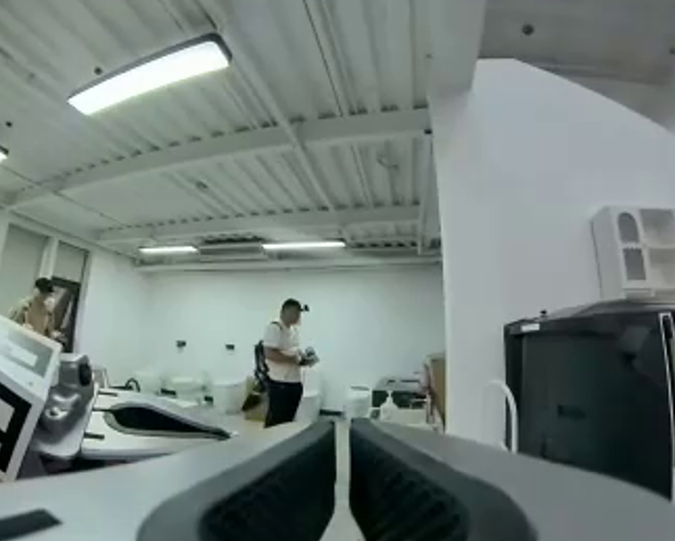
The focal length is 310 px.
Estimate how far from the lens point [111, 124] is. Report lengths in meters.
about 2.15 m
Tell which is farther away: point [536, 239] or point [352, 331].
point [352, 331]
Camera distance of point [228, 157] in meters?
about 2.37 m
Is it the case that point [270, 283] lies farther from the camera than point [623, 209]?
yep
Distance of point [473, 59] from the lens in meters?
about 1.38 m
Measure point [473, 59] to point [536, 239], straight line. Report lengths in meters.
about 1.32 m
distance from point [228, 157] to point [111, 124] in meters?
about 1.06 m
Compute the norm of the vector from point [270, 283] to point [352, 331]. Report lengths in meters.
about 1.41 m
